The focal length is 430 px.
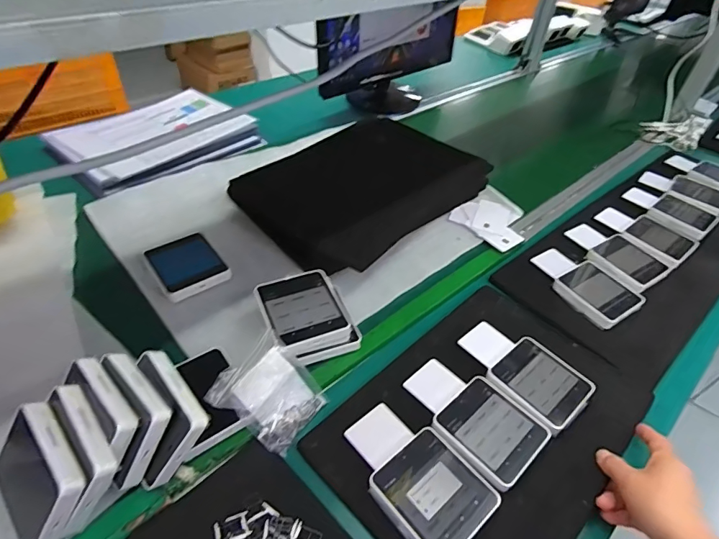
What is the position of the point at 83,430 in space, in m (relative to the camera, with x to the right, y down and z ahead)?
(-0.221, 0.130, 0.349)

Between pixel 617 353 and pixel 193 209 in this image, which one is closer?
pixel 617 353

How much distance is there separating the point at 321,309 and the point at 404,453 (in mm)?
176

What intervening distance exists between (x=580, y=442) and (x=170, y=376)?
416mm

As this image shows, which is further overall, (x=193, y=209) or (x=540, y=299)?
(x=193, y=209)

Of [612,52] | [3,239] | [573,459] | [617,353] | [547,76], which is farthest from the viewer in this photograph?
[612,52]

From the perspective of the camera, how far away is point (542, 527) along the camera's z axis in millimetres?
377

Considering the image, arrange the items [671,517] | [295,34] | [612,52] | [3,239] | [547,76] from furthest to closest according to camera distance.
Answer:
[612,52], [547,76], [295,34], [3,239], [671,517]

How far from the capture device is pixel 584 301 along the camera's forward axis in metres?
0.58

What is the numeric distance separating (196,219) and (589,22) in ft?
5.31

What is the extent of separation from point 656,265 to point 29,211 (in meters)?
0.93

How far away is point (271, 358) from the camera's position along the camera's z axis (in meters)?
0.43

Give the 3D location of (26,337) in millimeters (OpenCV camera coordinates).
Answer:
(-343, 72, 455)

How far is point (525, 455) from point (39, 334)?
1.685ft

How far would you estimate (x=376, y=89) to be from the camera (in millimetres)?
1068

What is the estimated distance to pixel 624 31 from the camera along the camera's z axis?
169.4 centimetres

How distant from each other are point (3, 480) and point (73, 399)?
0.271ft

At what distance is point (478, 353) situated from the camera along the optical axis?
0.51 metres

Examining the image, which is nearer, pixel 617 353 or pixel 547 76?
pixel 617 353

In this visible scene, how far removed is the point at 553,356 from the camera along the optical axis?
1.661 feet

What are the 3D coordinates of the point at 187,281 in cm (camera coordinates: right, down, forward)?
(-21.7, 1.6, 55.3)

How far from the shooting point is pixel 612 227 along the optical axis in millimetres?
712

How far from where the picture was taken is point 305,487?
1.318 ft
